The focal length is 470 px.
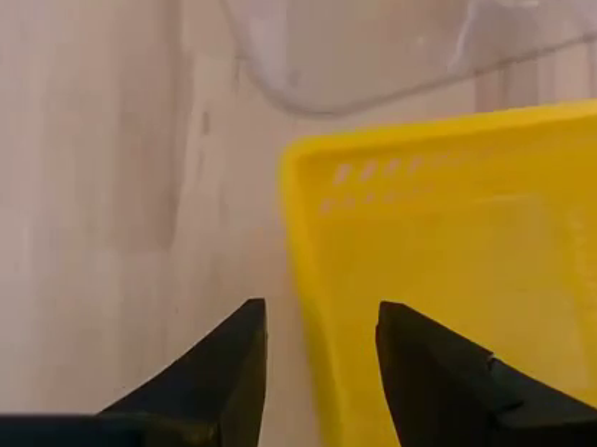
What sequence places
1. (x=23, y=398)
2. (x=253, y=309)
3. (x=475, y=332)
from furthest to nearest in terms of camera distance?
(x=475, y=332), (x=23, y=398), (x=253, y=309)

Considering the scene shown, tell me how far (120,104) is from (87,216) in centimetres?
4.1

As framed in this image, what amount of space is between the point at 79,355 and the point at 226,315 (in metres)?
0.049

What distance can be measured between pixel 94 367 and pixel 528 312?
154 mm

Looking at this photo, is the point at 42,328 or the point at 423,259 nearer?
the point at 42,328

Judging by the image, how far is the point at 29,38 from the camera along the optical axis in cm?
16.3

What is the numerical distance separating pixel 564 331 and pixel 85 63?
0.653 feet

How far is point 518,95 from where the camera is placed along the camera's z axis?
0.188 metres

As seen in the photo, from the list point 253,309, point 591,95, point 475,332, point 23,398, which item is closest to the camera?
point 253,309

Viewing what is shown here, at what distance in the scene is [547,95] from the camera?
0.624 feet

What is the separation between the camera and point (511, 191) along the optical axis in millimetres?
176

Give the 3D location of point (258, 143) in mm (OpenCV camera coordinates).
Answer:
(-15, -29, 169)

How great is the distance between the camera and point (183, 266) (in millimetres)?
158

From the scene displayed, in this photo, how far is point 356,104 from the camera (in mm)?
177

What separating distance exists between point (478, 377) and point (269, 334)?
3.85 inches

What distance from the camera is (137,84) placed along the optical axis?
0.545 feet

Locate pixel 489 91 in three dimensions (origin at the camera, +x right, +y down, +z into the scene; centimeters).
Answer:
(7.4, -5.2, 18.6)

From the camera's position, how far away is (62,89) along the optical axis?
162 mm

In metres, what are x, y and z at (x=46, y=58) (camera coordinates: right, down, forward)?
(-0.089, -0.058, 0.163)

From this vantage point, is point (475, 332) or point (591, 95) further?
point (591, 95)

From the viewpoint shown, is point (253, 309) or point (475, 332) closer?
point (253, 309)

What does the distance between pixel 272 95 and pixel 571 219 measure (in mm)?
121

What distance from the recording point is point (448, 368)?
72mm
